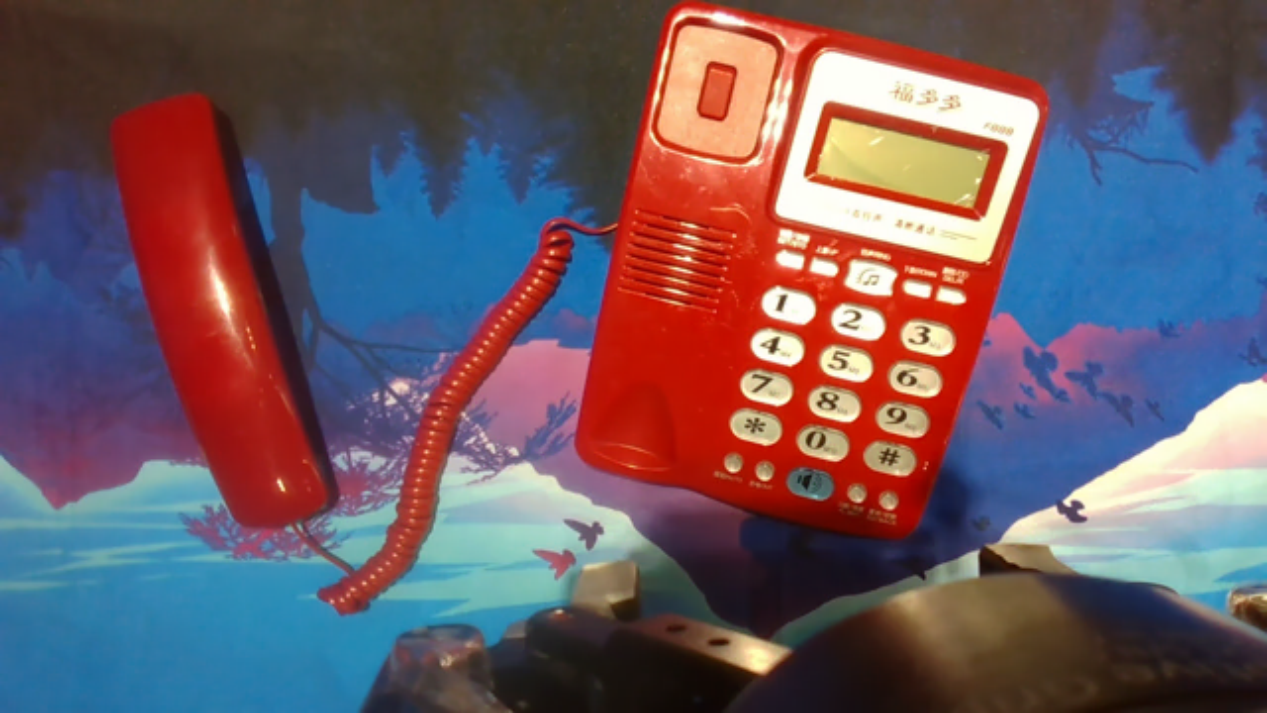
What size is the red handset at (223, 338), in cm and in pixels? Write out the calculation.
Physical size: about 19.6 cm
Edge pixels: (152, 103), (280, 525)
Size in pixels = sqrt((280 - 152)^2 + (525 - 103)^2) = 441 px
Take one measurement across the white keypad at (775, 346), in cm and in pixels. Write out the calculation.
Physical size: about 2.3 cm
Edge pixels: (751, 340), (803, 353)
Size in pixels = sqrt((803 - 751)^2 + (353 - 340)^2) = 54 px
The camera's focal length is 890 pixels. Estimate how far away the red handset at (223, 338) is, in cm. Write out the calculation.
Distance from the camera = focal length * physical size / size in pixels = 890 * 19.6 / 441 = 39.6 cm
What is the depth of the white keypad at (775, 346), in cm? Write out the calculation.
Distance from the camera = focal length * physical size / size in pixels = 890 * 2.3 / 54 = 37.9 cm
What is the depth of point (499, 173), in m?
0.424
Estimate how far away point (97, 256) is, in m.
0.427
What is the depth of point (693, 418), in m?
0.397
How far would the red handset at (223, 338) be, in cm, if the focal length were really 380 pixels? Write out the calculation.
Distance from the camera = focal length * physical size / size in pixels = 380 * 19.6 / 441 = 16.9 cm
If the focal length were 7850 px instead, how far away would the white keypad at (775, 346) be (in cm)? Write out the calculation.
Distance from the camera = focal length * physical size / size in pixels = 7850 * 2.3 / 54 = 334.4 cm
